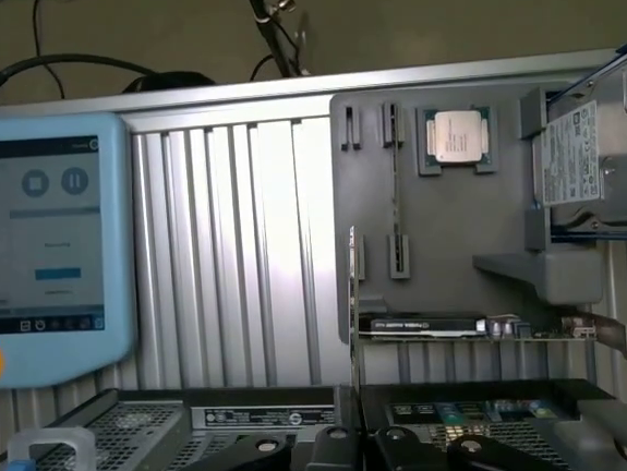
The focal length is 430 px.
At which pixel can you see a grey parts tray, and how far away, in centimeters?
(455, 244), 36.2 centimeters

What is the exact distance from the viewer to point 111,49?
4.203ft

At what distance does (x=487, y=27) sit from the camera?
47.40 inches

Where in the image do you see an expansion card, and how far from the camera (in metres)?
(433, 325), 0.292 metres

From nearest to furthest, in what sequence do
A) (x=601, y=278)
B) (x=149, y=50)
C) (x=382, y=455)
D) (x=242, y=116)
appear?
(x=382, y=455)
(x=601, y=278)
(x=242, y=116)
(x=149, y=50)

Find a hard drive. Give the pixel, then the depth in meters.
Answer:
(602, 135), 0.255 meters

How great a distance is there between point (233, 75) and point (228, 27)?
14.3cm

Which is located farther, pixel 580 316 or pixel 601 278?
pixel 580 316

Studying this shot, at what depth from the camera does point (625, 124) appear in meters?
0.234

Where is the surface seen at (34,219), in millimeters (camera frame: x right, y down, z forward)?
(-237, -13, 366)

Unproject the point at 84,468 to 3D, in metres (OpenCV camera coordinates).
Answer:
(-0.133, 0.135, 0.248)

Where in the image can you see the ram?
(397, 179)

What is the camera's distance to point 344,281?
370 mm

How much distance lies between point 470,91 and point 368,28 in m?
0.987

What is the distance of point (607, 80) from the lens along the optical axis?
0.247m

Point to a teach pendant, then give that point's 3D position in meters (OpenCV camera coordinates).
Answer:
[40,233], at (-0.231, -0.001, 0.366)

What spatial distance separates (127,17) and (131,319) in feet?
4.045

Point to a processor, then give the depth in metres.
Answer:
(457,135), 0.349 metres

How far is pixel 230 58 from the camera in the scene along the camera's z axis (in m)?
1.251

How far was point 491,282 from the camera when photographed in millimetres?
360

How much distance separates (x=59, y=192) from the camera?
0.365 metres

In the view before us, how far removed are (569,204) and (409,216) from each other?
12.0 centimetres

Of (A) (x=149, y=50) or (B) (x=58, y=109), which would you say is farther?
(A) (x=149, y=50)
